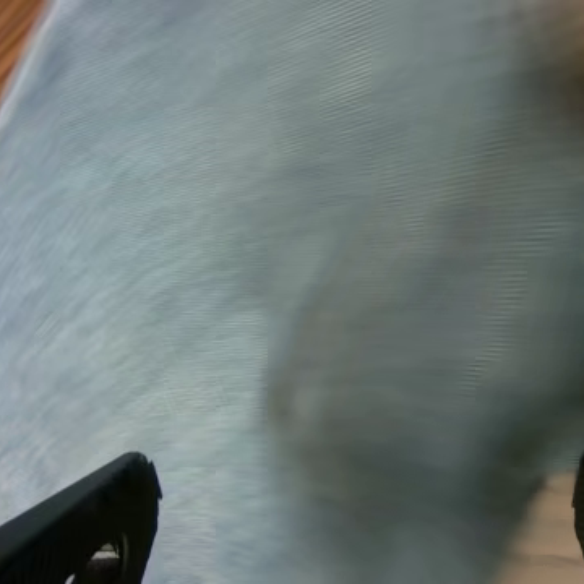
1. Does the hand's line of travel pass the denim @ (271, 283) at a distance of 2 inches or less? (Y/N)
Y
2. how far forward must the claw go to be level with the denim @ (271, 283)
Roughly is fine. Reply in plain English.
Measured along the approach axis, the fingertips are short of the denim @ (271, 283) by 4 centimeters.
